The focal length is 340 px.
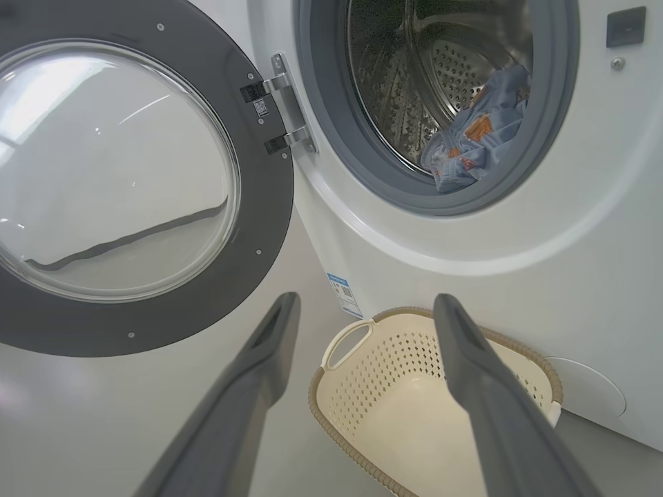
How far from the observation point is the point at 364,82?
58.7cm

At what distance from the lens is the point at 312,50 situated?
0.45 metres

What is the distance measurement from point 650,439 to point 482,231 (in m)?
0.32

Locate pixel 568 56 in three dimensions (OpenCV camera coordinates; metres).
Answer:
(0.181, -0.148, 0.254)

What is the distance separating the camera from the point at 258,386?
7.4cm

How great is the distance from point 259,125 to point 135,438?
0.69 meters

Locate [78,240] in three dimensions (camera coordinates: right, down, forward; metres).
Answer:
(-0.309, -0.009, 0.432)

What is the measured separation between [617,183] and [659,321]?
0.455ft

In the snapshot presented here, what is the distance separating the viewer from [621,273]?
0.930ft

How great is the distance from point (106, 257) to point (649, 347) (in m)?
0.63

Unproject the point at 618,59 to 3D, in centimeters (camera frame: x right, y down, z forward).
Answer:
(20.2, -13.5, 22.8)

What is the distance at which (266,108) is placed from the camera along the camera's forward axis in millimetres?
505

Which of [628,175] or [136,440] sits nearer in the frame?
[628,175]

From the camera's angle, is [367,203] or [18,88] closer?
[18,88]

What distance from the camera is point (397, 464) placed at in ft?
1.56

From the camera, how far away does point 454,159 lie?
456 mm

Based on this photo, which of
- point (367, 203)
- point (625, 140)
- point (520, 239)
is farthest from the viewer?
point (367, 203)

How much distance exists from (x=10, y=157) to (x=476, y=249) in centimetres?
54.2

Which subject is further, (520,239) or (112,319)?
(112,319)

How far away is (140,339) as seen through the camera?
50.8 cm

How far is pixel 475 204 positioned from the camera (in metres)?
0.38

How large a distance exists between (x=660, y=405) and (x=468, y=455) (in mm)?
245

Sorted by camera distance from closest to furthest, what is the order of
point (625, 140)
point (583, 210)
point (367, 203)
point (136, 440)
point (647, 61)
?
1. point (647, 61)
2. point (625, 140)
3. point (583, 210)
4. point (367, 203)
5. point (136, 440)
